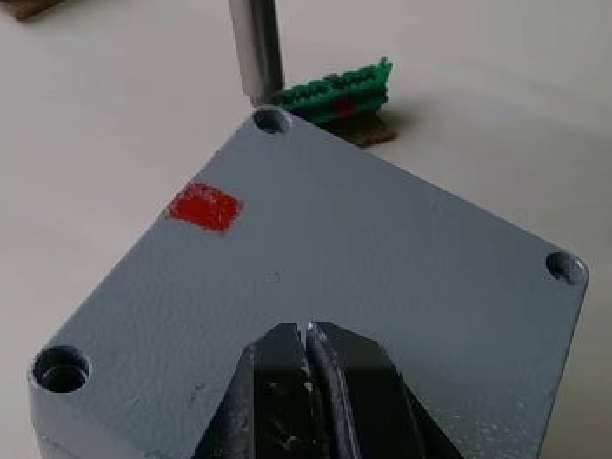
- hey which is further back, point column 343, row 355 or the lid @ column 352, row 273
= lid @ column 352, row 273
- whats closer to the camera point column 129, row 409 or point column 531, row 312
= point column 129, row 409
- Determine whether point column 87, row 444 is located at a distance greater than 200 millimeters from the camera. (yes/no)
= no
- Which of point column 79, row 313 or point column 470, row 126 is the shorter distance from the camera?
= point column 79, row 313
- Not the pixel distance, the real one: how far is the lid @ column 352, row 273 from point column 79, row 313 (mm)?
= 47
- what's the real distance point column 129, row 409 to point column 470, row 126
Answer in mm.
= 186
